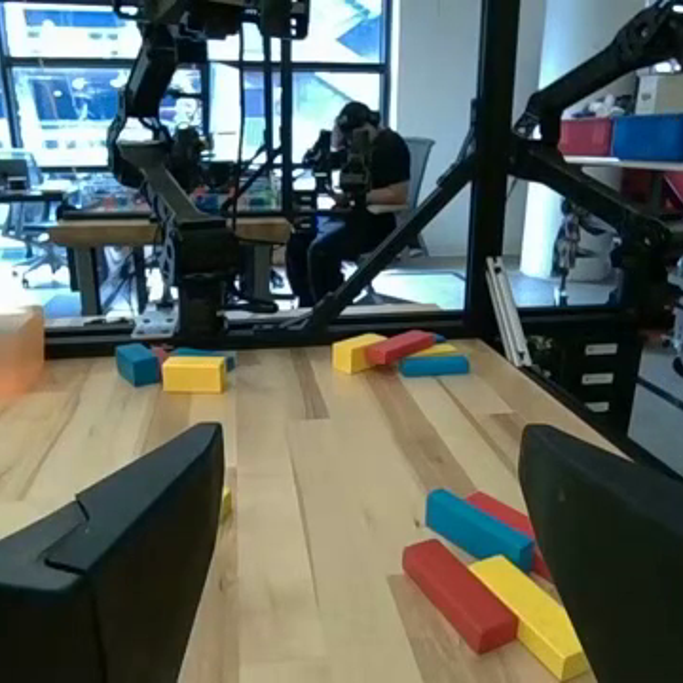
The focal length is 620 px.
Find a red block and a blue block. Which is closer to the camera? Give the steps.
Red block: at (460, 596), depth ≈ 32.5 cm
Blue block: at (473, 530), depth ≈ 37.7 cm
Comparison: 32.5 < 37.7
Answer: red block
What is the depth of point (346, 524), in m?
0.411
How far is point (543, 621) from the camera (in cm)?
30.7
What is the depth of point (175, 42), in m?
0.655
